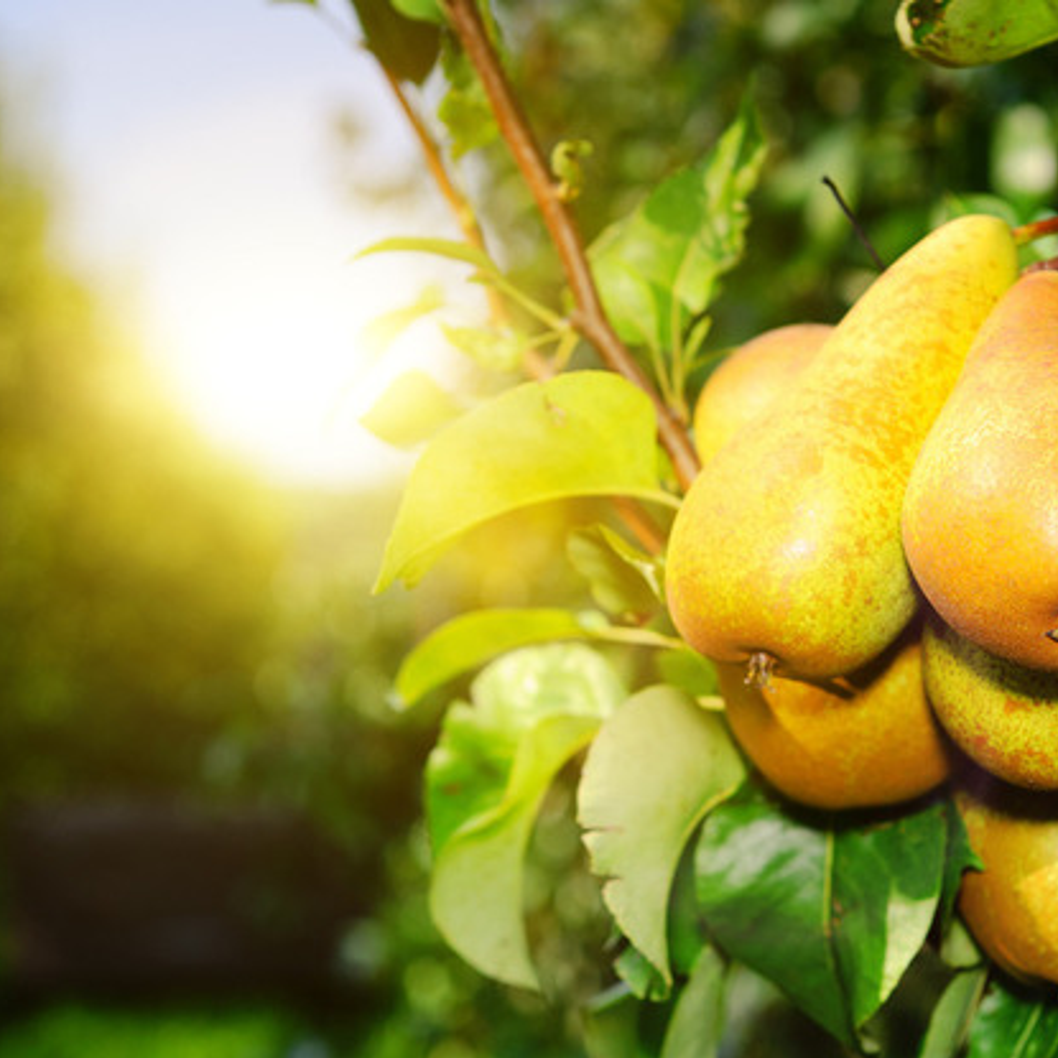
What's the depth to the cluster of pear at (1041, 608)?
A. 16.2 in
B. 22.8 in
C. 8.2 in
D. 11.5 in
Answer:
D. 11.5 in
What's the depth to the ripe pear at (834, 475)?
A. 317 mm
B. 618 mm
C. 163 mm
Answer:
A. 317 mm
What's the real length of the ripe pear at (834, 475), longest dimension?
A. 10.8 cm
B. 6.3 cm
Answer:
A. 10.8 cm
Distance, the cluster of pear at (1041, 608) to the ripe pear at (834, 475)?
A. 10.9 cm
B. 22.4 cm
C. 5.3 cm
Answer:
C. 5.3 cm
